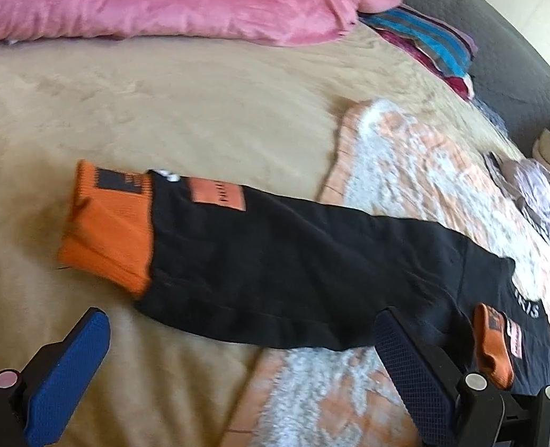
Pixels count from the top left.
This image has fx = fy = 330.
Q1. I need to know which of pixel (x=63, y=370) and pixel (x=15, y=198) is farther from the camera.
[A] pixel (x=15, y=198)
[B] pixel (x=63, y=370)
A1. A

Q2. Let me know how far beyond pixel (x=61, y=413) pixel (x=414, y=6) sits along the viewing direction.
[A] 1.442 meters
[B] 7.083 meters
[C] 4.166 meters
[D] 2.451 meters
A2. A

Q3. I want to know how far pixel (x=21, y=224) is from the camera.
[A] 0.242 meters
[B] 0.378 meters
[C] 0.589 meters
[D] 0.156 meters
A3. D

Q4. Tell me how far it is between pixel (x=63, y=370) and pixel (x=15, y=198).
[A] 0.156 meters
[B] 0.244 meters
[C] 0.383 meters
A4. A

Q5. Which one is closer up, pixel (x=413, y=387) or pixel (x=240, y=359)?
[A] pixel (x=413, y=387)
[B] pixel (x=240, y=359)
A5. A

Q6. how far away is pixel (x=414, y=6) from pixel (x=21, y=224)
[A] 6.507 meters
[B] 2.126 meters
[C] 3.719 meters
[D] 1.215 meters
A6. B

